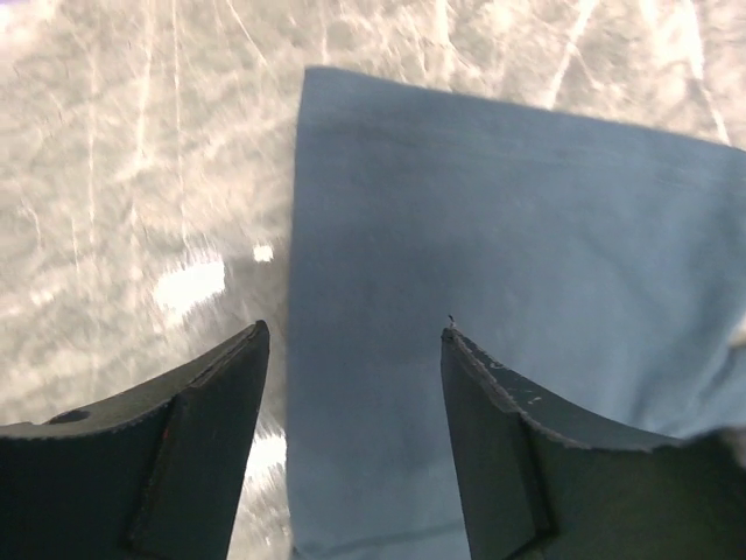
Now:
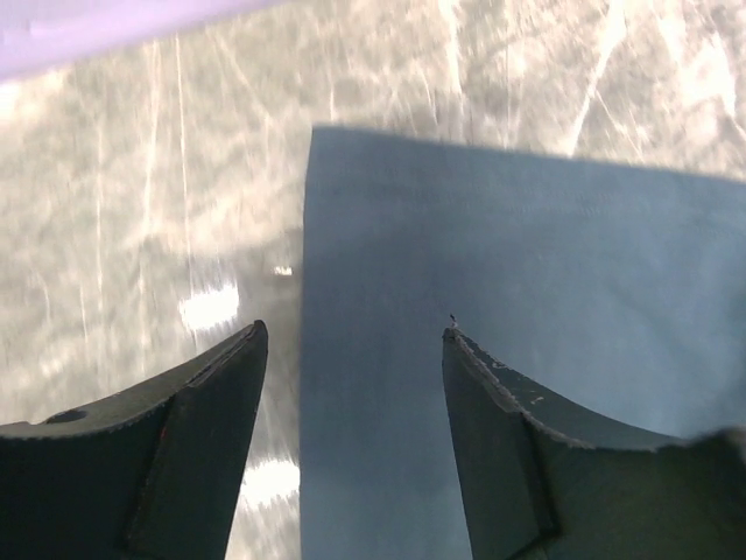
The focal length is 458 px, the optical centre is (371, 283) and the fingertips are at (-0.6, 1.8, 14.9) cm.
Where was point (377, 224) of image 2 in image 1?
[366, 166]
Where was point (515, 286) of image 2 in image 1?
[493, 229]
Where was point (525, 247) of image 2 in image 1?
[503, 193]
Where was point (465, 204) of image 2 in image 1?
[449, 149]
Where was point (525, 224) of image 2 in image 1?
[504, 171]
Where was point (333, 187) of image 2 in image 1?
[325, 127]
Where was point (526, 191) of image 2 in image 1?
[506, 140]
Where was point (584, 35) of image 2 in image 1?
out of view
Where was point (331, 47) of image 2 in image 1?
out of view
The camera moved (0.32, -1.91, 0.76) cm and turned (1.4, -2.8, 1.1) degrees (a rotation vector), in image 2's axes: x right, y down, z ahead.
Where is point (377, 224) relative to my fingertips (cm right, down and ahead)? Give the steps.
In image 1: (366, 166)
Lens distortion: small
Corrected for the turn = (366, 166) rotated by (-1.4, 2.8, -1.1) degrees = (386, 178)
Disparity in y = 178 - 224 = -46 px
Pixels from centre = 178 - 283 = -105 px
Depth = (focal length * move down - pixels from centre * move ahead) / disparity = (458 * (-1.91) - (-105) * 0.76) / (-46) = (-874.78 - (-79.8)) / (-46) = -794.98 / (-46) = 17.3 cm
Right of the camera = (x - centre x) * depth / focal length = (377 - 371) * 17.3 / 458 = 0.2 cm
Down from the camera = (y - centre y) * depth / focal length = (224 - 283) * 17.3 / 458 = -2.2 cm
From the fingertips = (right, down, depth) - fingertips = (0.2, -2.2, 17.3) - (-0.6, 1.8, 14.9) = (0.8, -4.0, 2.4) cm
Is that point where the fingertips would close? no
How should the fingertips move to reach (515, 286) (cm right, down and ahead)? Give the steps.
In image 1: (493, 229)
Lens distortion: small
Corrected for the turn = (493, 229) rotated by (-1.4, 2.8, -1.1) degrees = (516, 237)
Disparity in y = 237 - 286 = -49 px
Pixels from centre = 237 - 283 = -46 px
Depth = (focal length * move down - pixels from centre * move ahead) / disparity = (458 * (-1.91) - (-46) * 0.76) / (-49) = (-874.78 - (-34.96)) / (-49) = -839.82 / (-49) = 17.1 cm
Right of the camera = (x - centre x) * depth / focal length = (515 - 371) * 17.1 / 458 = 5.4 cm
Down from the camera = (y - centre y) * depth / focal length = (286 - 283) * 17.1 / 458 = 0.1 cm
From the fingertips = (right, down, depth) - fingertips = (5.4, 0.1, 17.1) - (-0.6, 1.8, 14.9) = (6.0, -1.7, 2.2) cm
Is that point where the fingertips would close? no
